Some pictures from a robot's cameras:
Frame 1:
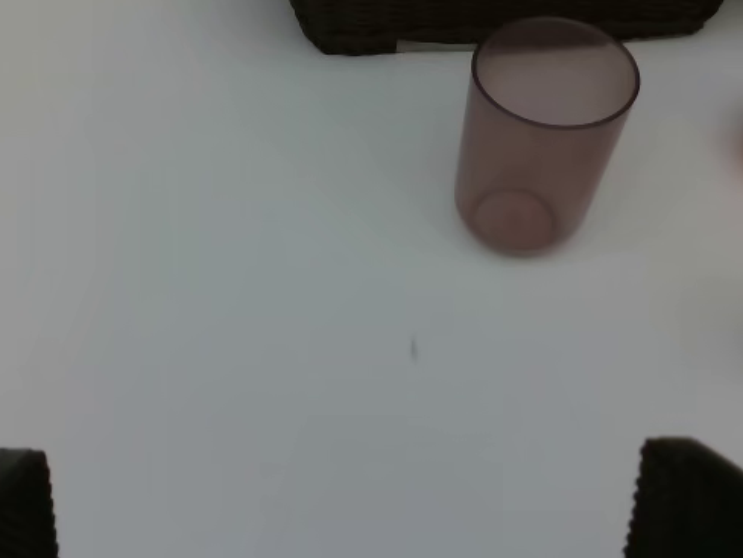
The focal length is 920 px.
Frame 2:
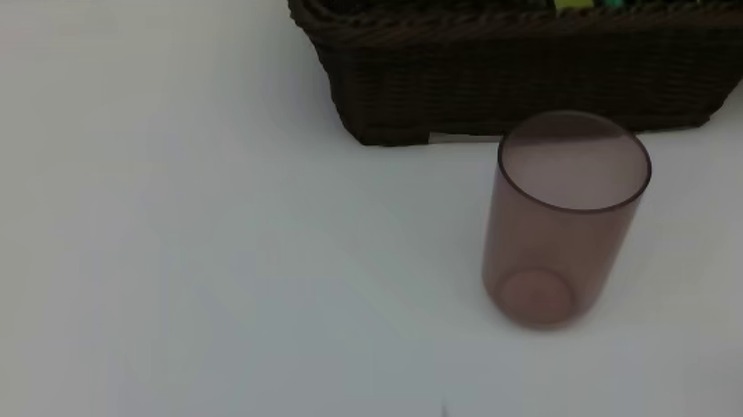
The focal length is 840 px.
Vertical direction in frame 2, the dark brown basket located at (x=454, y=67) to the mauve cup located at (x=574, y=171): down.
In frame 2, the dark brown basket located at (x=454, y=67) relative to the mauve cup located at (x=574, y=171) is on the left.
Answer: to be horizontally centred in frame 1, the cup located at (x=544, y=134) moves left.
